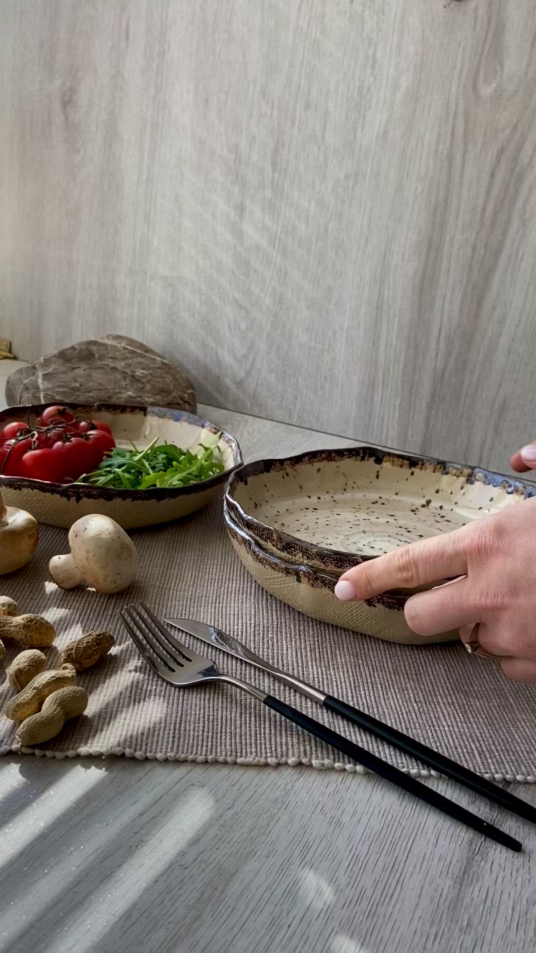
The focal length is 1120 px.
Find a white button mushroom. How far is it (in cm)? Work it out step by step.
Location: (97, 557)
Edge pixels: (49, 572), (134, 544)
Apparent size = √((134 − 49)² + (572 − 544)²) = 89 px
Actual size ≈ 4.6 cm
Distance = focal length × actual size / apparent size = 1120 × 4.6 / 89 = 57.9 cm
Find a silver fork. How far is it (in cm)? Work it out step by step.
Location: (205, 671)
Edge pixels: (119, 614), (520, 848)
Apparent size = √((520 − 119)² + (848 − 614)²) = 464 px
Actual size ≈ 21.4 cm
Distance = focal length × actual size / apparent size = 1120 × 21.4 / 464 = 51.7 cm
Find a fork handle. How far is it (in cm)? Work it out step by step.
Location: (390, 773)
Edge pixels: (264, 699), (520, 849)
Apparent size = √((520 − 264)² + (849 − 699)²) = 297 px
Actual size ≈ 12.2 cm
Distance = focal length × actual size / apparent size = 1120 × 12.2 / 297 = 46.0 cm
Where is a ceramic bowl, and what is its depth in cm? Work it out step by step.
Location: (360, 501)
Edge pixels: (228, 510), (534, 490)
Apparent size = √((534 − 228)² + (510 − 490)²) = 307 px
Actual size ≈ 18.5 cm
Distance = focal length × actual size / apparent size = 1120 × 18.5 / 307 = 67.5 cm
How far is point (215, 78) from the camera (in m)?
0.98
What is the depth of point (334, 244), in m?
0.95
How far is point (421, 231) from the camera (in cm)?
90.2
